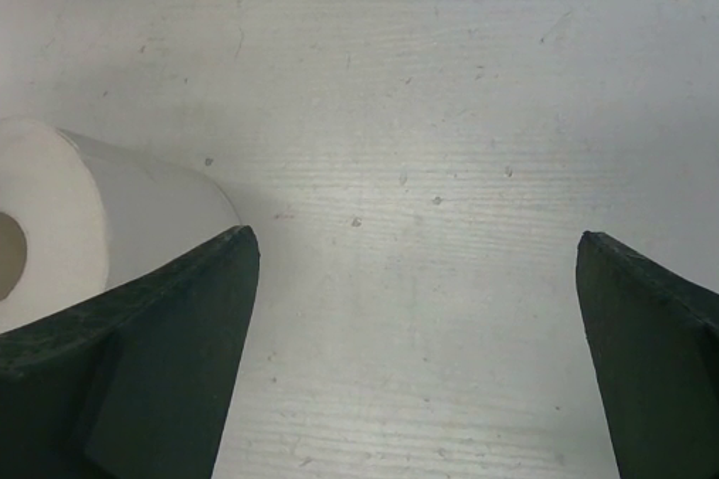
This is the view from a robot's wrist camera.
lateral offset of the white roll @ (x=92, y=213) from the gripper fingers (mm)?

left by 124 mm

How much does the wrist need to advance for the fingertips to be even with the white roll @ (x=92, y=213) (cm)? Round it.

5 cm

